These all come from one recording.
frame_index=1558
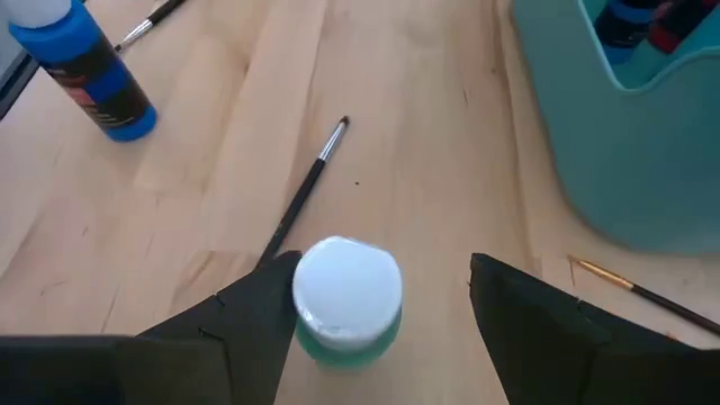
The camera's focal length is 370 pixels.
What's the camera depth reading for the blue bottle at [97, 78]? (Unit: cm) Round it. approximately 19 centimetres
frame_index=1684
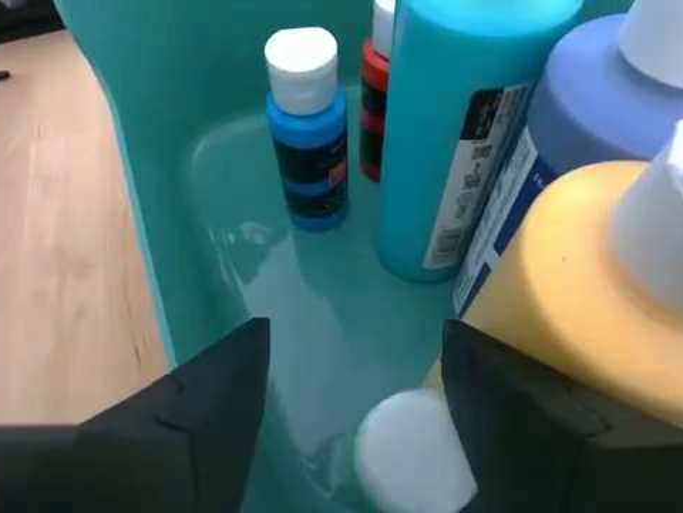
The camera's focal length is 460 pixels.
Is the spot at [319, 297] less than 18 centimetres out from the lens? no
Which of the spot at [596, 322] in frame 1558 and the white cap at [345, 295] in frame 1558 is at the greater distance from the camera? the white cap at [345, 295] in frame 1558
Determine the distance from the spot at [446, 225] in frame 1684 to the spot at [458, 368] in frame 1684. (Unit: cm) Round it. approximately 10 centimetres
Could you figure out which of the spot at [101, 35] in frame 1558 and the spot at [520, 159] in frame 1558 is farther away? the spot at [520, 159] in frame 1558
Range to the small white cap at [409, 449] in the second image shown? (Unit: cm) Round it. approximately 10 centimetres
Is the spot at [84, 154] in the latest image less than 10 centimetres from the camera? no
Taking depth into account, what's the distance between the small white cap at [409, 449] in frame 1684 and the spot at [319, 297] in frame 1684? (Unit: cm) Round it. approximately 13 centimetres
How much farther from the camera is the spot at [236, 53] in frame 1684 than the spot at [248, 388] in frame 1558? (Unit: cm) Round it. 19 centimetres
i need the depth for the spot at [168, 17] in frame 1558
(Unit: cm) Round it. approximately 29 centimetres
